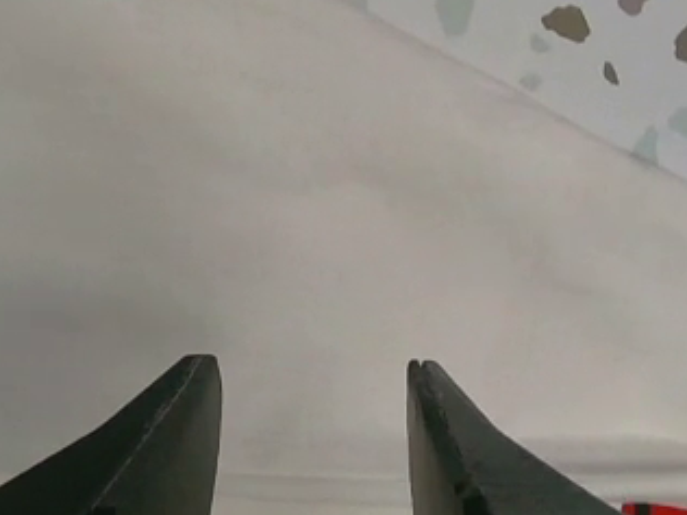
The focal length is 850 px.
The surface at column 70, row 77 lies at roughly 19 cm from the camera.
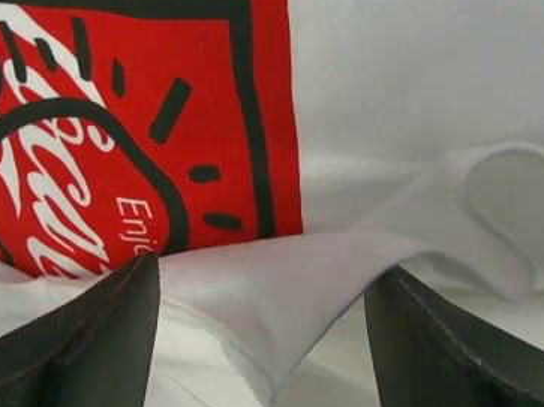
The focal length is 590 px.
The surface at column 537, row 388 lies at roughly 7 cm from the camera.
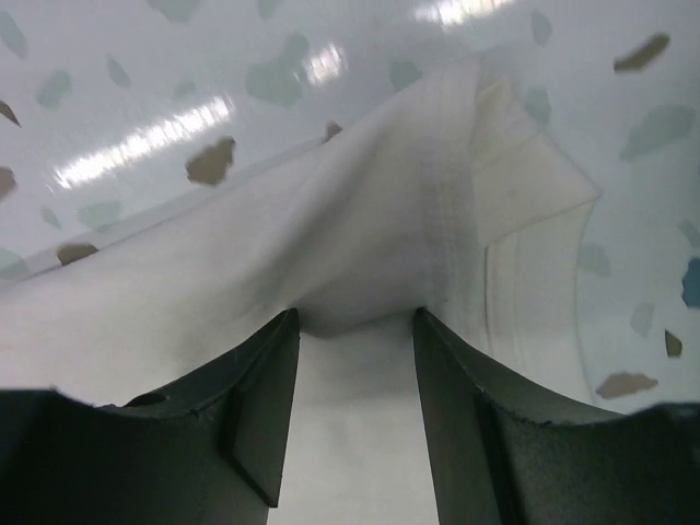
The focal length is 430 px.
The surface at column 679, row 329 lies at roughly 15 cm from the camera.
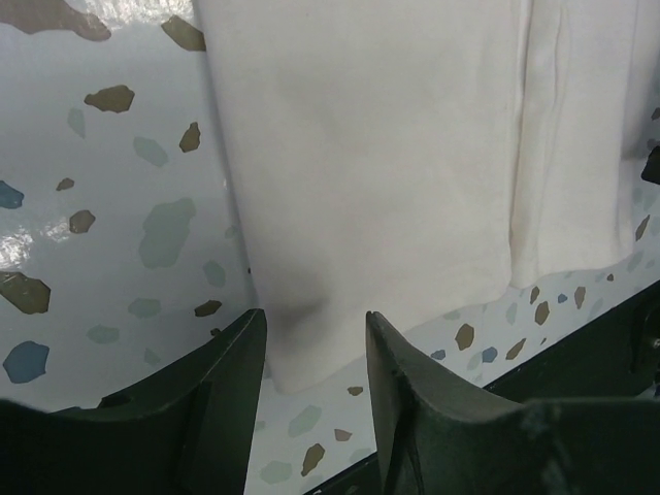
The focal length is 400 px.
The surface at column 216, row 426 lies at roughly 8 cm from the camera.
